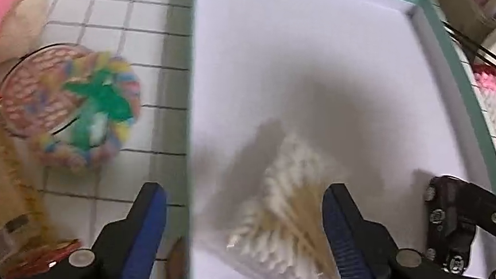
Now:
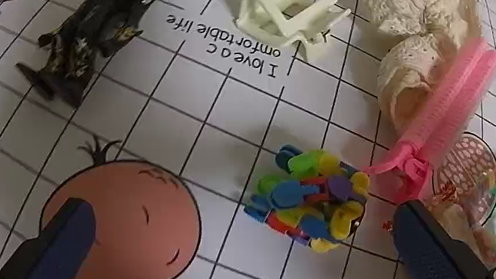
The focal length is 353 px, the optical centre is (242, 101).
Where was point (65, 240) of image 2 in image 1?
on the gripper
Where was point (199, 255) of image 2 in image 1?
out of view
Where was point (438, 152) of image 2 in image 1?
out of view
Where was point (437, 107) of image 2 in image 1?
out of view
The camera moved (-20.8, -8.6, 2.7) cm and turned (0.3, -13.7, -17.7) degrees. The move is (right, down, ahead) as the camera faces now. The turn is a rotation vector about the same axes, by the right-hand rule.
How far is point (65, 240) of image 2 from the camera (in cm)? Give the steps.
In image 1: it moves with the camera, so can't triangulate
Estimated depth ~ 8.3 cm
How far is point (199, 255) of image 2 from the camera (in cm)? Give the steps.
In image 1: out of view, so can't triangulate
Estimated depth ~ 14.0 cm
